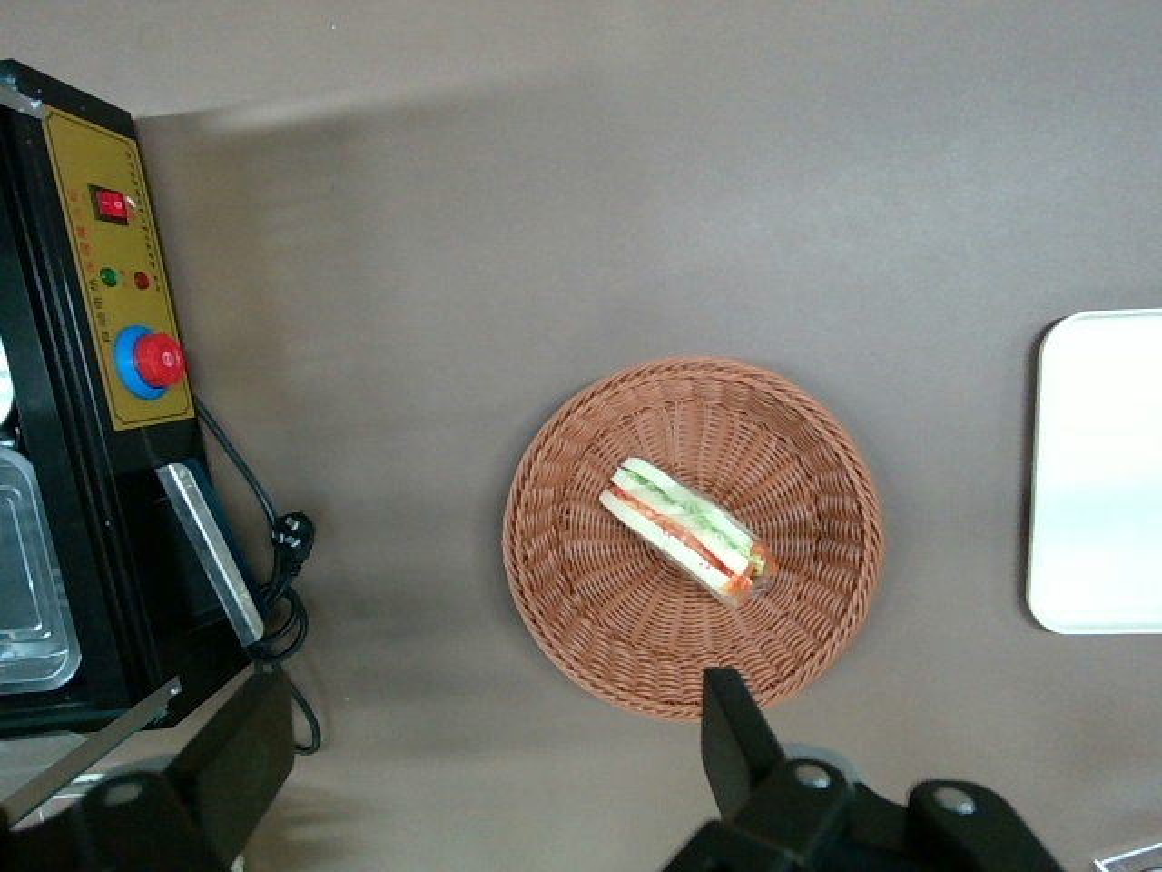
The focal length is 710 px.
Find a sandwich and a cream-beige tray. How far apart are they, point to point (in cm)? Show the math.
Sandwich: pixel (683, 533), depth: about 50.0 cm
Cream-beige tray: pixel (1097, 478), depth: about 56.9 cm
Difference in the image plane: about 34.8 cm
Depth difference = 56.9 - 50.0 = 6.9 cm
Straight-line distance = sqrt(difference in the image plane^2 + depth difference^2) = sqrt(34.8^2 + 6.9^2) = 35.5 cm
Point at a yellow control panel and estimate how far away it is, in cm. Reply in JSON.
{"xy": [113, 238], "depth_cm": 53.4}
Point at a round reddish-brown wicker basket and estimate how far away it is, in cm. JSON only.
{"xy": [565, 600], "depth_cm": 59.7}
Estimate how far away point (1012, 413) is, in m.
0.57
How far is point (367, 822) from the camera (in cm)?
66.9
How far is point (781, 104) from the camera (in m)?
0.55
